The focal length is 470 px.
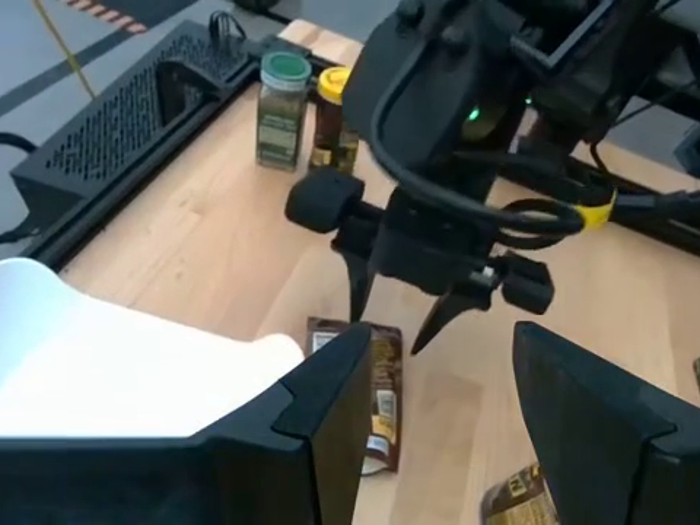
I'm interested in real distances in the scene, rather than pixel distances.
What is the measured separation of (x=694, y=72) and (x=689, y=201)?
352 millimetres

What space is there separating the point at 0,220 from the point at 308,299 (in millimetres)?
1293

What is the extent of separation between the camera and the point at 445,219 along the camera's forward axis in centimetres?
24.2

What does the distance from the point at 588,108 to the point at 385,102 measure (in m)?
0.353

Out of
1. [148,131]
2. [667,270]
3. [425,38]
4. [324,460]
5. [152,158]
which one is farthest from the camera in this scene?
[148,131]

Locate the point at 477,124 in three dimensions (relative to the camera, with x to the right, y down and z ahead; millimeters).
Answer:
(61, -66, 222)

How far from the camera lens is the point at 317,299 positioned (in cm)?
41.2

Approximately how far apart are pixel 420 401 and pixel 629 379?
0.312m

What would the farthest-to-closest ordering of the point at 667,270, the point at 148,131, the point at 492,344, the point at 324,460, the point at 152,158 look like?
the point at 148,131 > the point at 667,270 > the point at 152,158 > the point at 492,344 > the point at 324,460

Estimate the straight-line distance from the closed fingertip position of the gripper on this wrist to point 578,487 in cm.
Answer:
4.2

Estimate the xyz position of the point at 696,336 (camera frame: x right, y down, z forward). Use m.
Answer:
(0.366, 0.078, 0.462)

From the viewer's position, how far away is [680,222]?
548 millimetres

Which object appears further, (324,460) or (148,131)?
(148,131)

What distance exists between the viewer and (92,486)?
37 millimetres

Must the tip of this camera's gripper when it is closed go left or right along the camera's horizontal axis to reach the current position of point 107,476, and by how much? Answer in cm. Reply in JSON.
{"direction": "left", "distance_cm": 3.9}

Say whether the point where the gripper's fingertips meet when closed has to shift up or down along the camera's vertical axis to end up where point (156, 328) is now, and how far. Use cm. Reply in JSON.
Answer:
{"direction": "down", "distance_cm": 2.3}

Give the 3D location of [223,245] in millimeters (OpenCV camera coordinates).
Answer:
(-110, -15, 431)

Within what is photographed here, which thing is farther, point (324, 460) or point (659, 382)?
point (659, 382)

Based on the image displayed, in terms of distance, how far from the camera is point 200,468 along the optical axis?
0.035 metres

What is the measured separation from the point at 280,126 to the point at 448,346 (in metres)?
0.261

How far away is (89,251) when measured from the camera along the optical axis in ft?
1.326

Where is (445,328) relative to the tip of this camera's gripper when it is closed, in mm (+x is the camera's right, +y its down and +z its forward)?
(65, 39, 307)

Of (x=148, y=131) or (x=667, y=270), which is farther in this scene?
(x=148, y=131)

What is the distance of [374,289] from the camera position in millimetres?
429

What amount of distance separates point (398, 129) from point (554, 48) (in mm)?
97

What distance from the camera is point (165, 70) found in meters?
0.529

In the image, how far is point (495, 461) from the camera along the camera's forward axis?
348 millimetres
